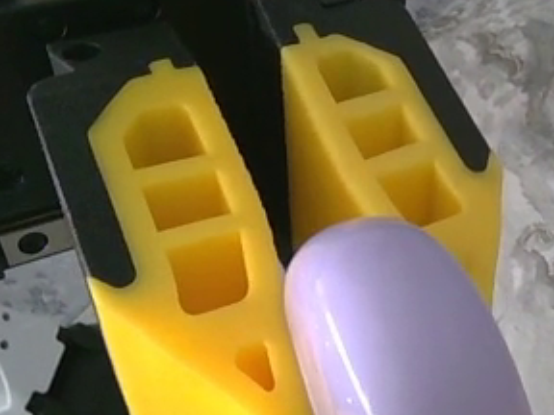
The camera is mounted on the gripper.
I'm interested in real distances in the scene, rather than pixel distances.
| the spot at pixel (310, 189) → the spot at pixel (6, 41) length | 5.6 cm. |
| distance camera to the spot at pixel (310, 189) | 13.1 cm. |
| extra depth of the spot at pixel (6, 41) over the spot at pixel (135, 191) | 2.5 cm. |
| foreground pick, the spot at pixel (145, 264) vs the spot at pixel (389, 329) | The spot at pixel (389, 329). |
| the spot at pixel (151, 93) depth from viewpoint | 11.8 cm. |
